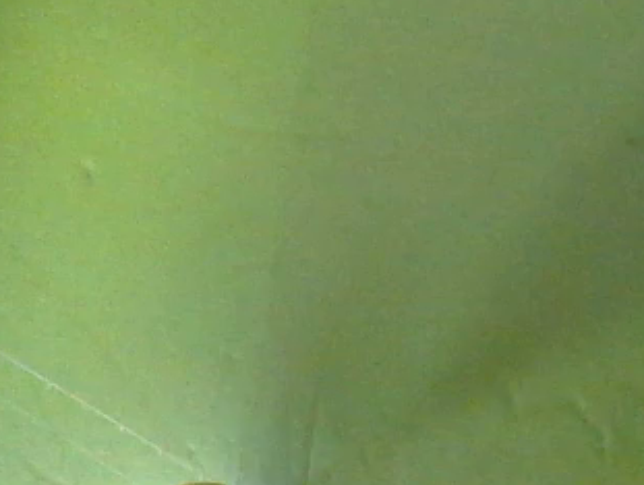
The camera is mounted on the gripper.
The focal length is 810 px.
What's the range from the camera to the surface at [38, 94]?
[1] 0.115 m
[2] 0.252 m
[1] 0.115 m
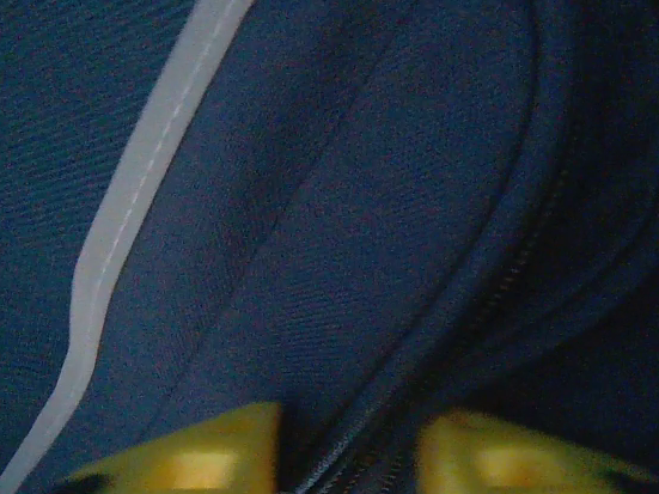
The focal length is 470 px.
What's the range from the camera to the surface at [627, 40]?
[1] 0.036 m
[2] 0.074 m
[2] 0.074 m
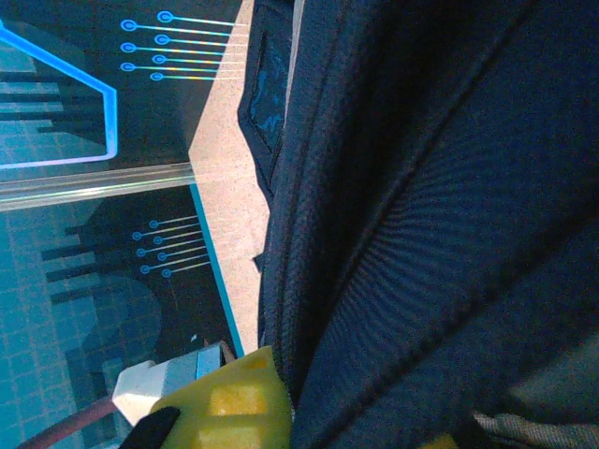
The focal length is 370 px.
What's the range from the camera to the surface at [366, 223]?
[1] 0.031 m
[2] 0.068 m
[2] 0.068 m
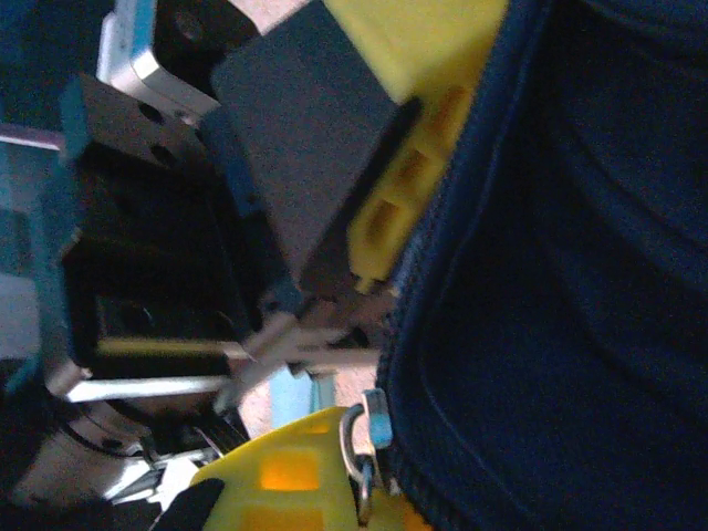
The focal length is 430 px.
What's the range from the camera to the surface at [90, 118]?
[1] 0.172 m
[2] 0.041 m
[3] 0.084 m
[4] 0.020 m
[3] 0.084 m
